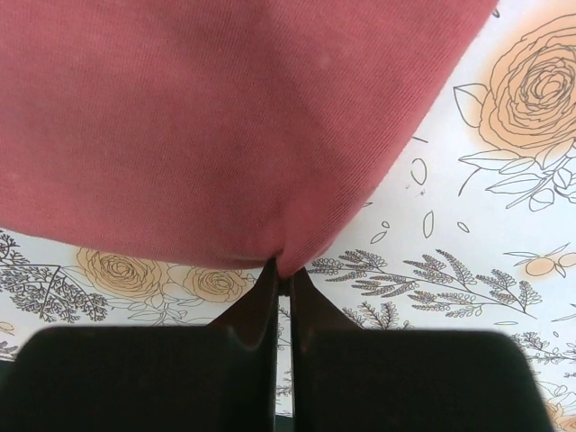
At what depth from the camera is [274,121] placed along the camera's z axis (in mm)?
109

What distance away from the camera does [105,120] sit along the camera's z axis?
0.11 m

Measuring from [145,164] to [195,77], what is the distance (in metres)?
0.04

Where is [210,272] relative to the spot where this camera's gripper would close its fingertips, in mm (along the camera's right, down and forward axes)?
(-33, 4, 7)

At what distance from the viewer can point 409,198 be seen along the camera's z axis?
0.421 feet

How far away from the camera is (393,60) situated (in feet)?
0.31

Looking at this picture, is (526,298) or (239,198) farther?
(526,298)

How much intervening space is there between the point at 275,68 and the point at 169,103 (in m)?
0.03

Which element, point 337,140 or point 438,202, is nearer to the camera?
point 337,140

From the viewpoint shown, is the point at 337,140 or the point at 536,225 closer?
the point at 337,140

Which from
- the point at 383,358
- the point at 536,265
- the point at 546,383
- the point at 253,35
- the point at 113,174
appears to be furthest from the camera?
the point at 546,383

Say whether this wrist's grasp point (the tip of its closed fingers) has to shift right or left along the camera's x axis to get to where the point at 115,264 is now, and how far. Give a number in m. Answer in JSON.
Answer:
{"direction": "left", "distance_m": 0.075}

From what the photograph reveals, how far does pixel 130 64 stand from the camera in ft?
0.32

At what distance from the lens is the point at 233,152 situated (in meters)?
0.12

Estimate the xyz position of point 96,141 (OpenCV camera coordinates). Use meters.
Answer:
(-0.062, -0.025, 0.113)

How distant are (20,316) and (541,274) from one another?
0.823 ft

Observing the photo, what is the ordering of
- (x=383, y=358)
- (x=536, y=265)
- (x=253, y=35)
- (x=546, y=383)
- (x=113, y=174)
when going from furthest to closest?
(x=546, y=383)
(x=536, y=265)
(x=113, y=174)
(x=253, y=35)
(x=383, y=358)

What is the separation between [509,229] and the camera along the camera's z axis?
135 millimetres

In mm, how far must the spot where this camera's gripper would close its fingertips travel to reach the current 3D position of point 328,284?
24

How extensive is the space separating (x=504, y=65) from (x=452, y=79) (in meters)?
0.01

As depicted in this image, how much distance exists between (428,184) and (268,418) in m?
0.09

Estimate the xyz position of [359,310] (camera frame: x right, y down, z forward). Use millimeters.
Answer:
(34, 43, 168)

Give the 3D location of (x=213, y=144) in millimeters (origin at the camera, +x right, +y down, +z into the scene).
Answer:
(-24, -24, 115)

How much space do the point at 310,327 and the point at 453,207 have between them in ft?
0.27

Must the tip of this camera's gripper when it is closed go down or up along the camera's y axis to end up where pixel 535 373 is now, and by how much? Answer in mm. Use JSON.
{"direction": "down", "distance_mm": 67}

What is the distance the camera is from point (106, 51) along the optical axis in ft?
0.32

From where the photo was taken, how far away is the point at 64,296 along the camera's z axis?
0.559 feet
